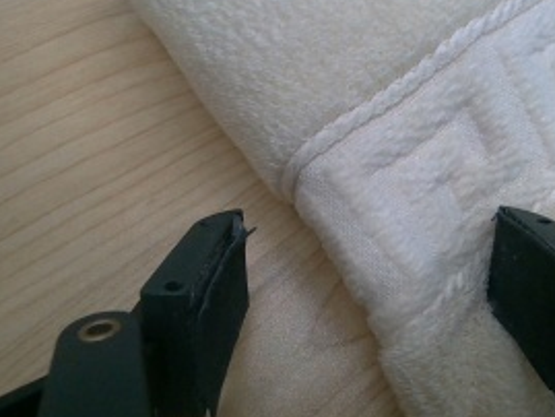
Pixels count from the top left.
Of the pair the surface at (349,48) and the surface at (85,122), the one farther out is the surface at (85,122).
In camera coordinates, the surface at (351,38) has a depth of 10.9 centimetres.
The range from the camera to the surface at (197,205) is 12.9 centimetres.
